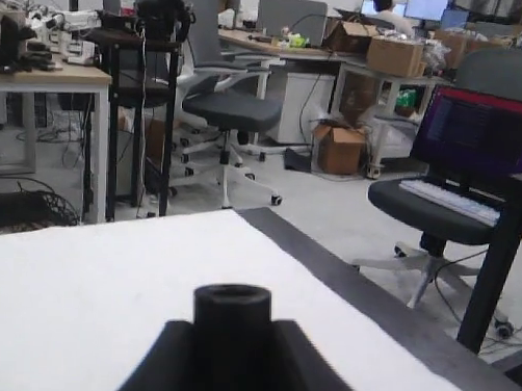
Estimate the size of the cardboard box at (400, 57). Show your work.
True span ~ 32.9 cm
Edges: (368, 54), (421, 60)
Span in the image = sqrt((421 - 368)**2 + (60 - 54)**2) = 53 px
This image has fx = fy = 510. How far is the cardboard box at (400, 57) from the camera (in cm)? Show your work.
Depth = focal length * true span / span in the image = 510 * 32.9 / 53 = 316.6 cm
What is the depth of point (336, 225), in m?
2.628
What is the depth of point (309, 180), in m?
3.234
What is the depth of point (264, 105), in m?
2.791
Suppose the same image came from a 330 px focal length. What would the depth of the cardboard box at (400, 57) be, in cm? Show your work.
Depth = focal length * true span / span in the image = 330 * 32.9 / 53 = 204.8 cm
